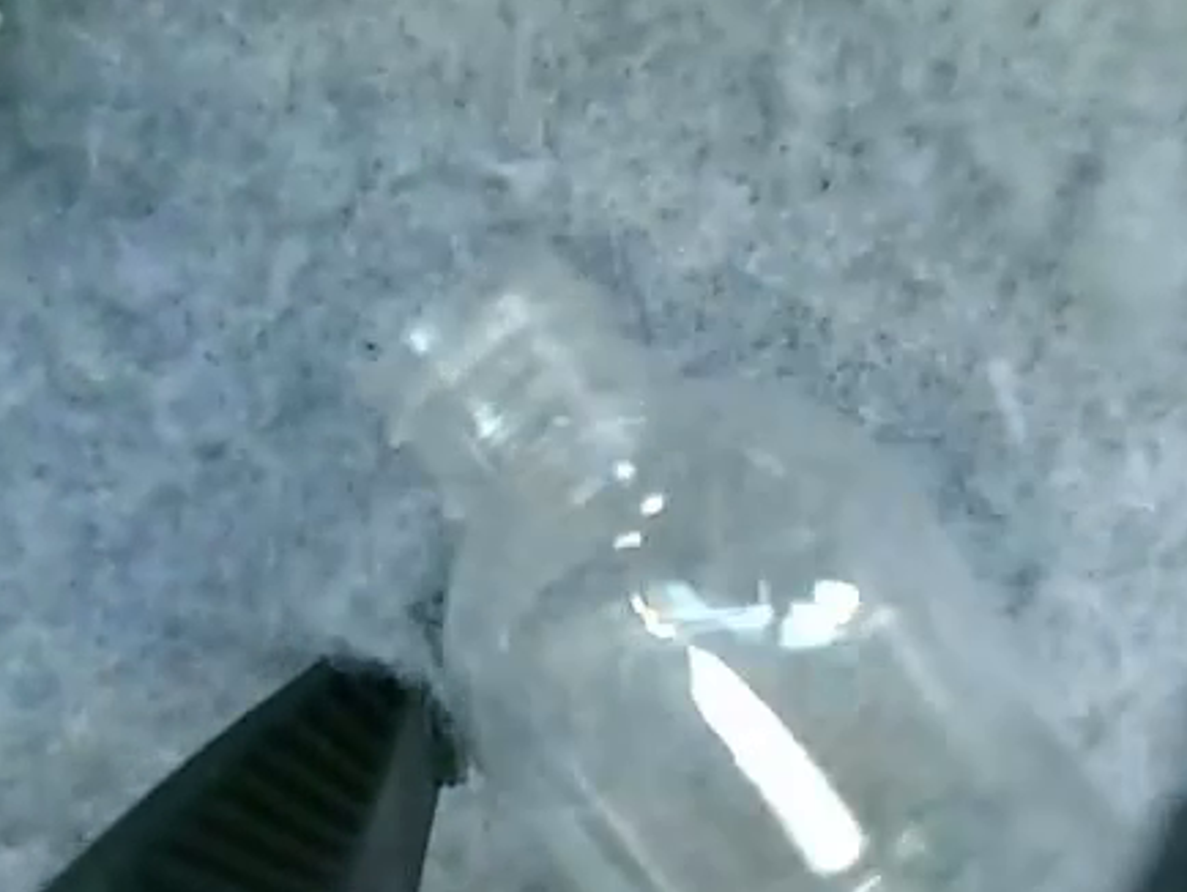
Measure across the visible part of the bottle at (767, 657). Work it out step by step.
True size ≈ 5.0 cm
Endpoints: (538, 826), (941, 530)
Size in pixels = √((941 − 538)² + (826 − 530)²) = 500 px
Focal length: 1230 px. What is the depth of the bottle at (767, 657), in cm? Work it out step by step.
Distance = focal length × true size / size in pixels = 1230 × 5.0 / 500 = 12.3 cm
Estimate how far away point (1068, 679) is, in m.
0.129
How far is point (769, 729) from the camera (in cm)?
11.7
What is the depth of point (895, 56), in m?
0.112
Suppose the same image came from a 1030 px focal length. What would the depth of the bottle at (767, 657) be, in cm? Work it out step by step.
Distance = focal length × true size / size in pixels = 1030 × 5.0 / 500 = 10.3 cm
